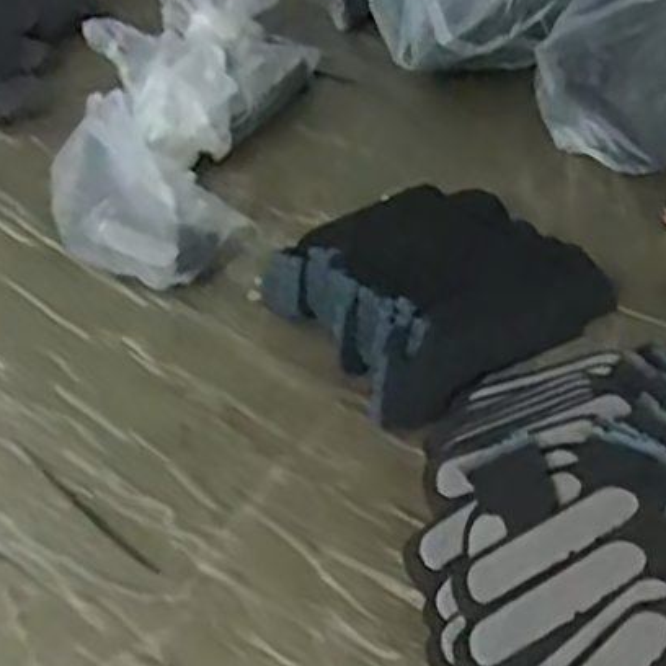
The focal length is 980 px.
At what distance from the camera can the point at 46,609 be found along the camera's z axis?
0.463m

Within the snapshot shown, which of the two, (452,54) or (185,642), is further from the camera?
(452,54)

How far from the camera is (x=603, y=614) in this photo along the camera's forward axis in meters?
0.391

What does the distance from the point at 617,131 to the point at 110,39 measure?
347mm

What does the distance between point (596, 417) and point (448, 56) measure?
0.969ft

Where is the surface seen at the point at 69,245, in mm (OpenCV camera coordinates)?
(-161, -55, 623)

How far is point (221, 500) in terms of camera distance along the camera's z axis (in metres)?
0.487

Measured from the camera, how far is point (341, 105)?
70.4cm

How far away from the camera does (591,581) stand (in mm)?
399

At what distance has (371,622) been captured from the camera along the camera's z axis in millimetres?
430

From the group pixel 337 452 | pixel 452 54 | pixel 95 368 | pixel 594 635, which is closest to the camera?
pixel 594 635

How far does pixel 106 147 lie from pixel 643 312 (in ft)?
1.112

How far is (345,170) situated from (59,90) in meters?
0.251

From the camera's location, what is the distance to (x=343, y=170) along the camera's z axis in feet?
2.104

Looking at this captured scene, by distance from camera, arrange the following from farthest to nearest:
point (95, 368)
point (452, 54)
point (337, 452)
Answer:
point (452, 54), point (95, 368), point (337, 452)

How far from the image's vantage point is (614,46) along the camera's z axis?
53.3cm

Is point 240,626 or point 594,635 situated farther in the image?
point 240,626

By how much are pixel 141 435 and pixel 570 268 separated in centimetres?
24.3

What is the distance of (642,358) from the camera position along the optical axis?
1.537ft

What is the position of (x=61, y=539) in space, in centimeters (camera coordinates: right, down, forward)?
(-12.4, 9.3, 48.5)

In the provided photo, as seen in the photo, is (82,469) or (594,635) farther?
(82,469)

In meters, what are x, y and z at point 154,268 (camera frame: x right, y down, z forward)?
(-0.102, -0.038, 0.578)

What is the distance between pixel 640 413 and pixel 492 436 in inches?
2.73
